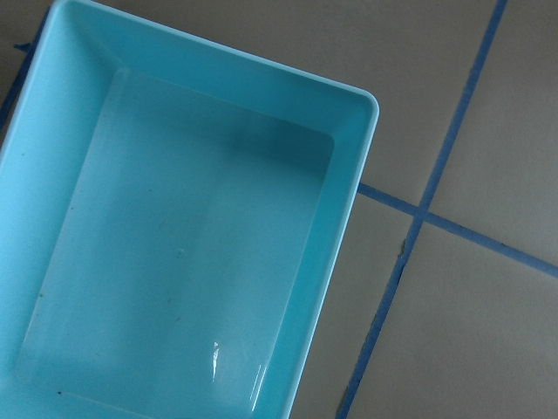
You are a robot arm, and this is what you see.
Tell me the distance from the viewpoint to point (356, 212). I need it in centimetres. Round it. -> roughly 40cm
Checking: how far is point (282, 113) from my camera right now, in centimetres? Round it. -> roughly 38cm
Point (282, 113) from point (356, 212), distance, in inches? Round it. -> roughly 5in
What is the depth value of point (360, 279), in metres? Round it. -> roughly 0.39m
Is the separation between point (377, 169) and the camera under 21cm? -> nope
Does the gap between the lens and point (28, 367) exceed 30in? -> nope
